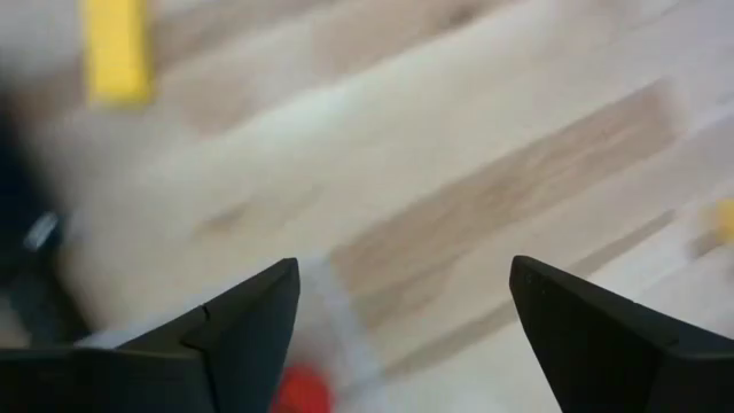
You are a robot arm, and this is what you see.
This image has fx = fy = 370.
Please state the horizontal and vertical adjustment that aligns the gripper's axis with the yellow block located at (118, 62). Answer in a sentence.
The lateral and vertical move bringing the gripper in line with the yellow block located at (118, 62) is 14.7 cm to the left and 6.3 cm up.
By how much should the gripper move forward to bring its tips level with the yellow block located at (118, 62)? Answer in a sentence.
Along the gripper's pointing direction, the yellow block located at (118, 62) lies ahead of the fingertips by 11.7 cm.
